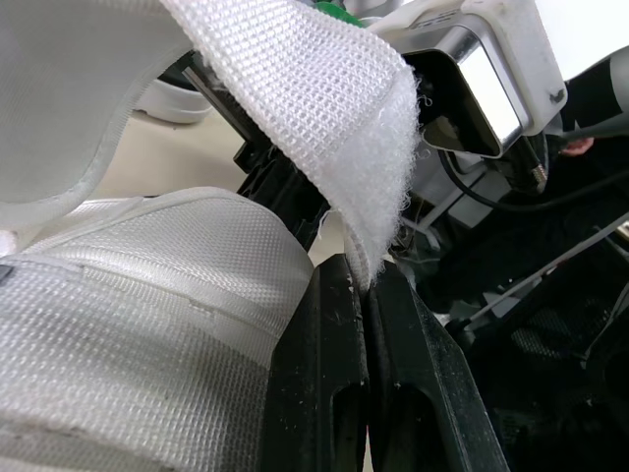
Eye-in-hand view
> Does the sandal near (x=148, y=296) fall at a range of less than 100 mm from the camera? (yes/no)
Yes
> Relative to the point at (x=24, y=265), how far back does the point at (x=536, y=106) sit? Tell me briefly.
The point at (x=536, y=106) is farther by 42 mm.
> Does the point at (x=519, y=88) or the point at (x=130, y=356) sit farther from the camera? Tell me briefly.
The point at (x=519, y=88) lies farther out.
> Measure how far the sandal near (x=148, y=296) and the point at (x=364, y=34) are from each other. Tell me briefly.
Straight line: 66 mm.
> For this image, is the point at (x=322, y=132) less than 140 mm away from the camera? (yes/no)
Yes
> The point at (x=364, y=34) closer than 100 mm to the lens? (yes/no)
Yes
